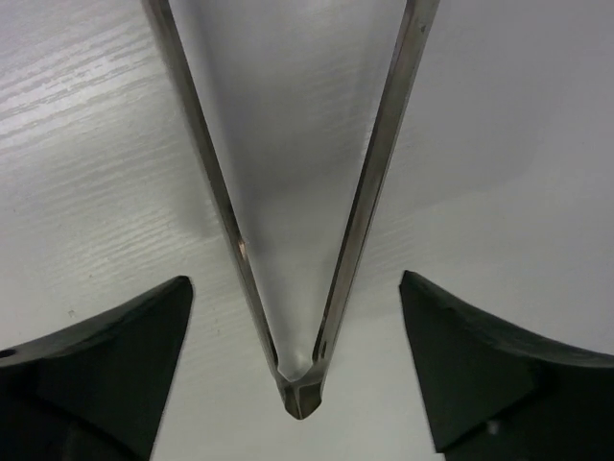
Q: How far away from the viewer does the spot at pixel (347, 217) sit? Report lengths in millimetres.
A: Roughly 169 millimetres from the viewpoint.
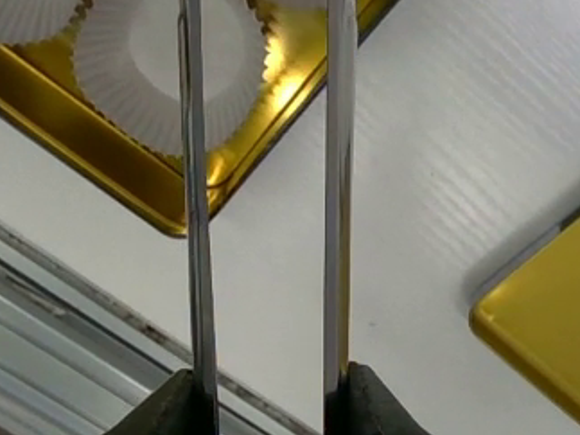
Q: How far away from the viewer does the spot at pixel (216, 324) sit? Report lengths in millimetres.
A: Roughly 372 millimetres from the viewpoint.
